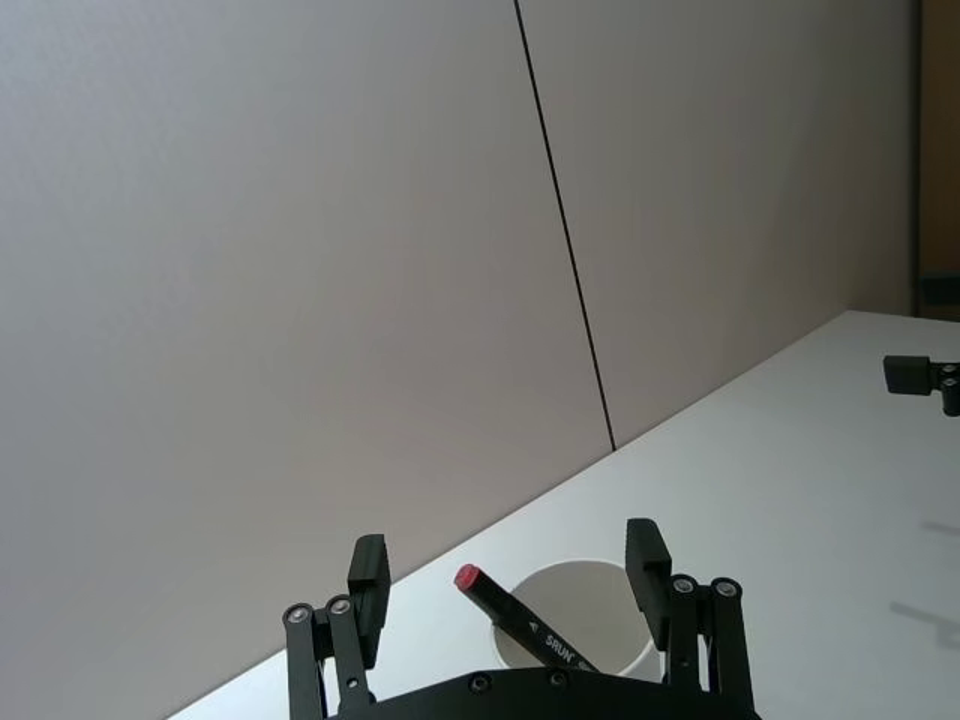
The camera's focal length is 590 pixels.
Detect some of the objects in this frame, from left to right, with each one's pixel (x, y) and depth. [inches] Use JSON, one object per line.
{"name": "black marker pen", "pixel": [504, 611], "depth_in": 11.9}
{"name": "white cup", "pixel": [590, 603], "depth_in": 13.3}

